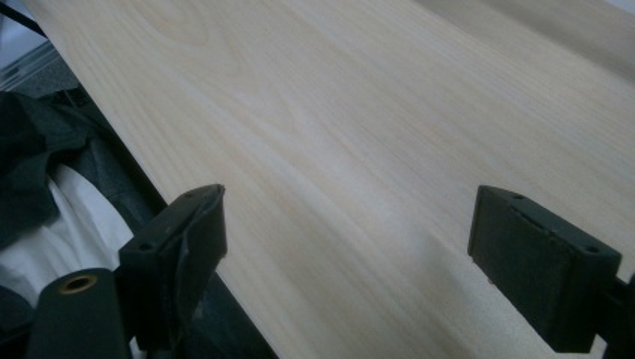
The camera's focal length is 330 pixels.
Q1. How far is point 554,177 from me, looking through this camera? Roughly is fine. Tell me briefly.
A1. The depth is 13 cm.

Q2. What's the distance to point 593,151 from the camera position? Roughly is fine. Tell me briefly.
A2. Close to 13 cm.

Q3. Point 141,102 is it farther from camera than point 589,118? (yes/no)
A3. yes

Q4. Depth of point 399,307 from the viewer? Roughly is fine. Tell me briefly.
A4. Its depth is about 12 cm.

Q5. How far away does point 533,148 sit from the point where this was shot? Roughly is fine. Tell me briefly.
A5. 13 cm, roughly.

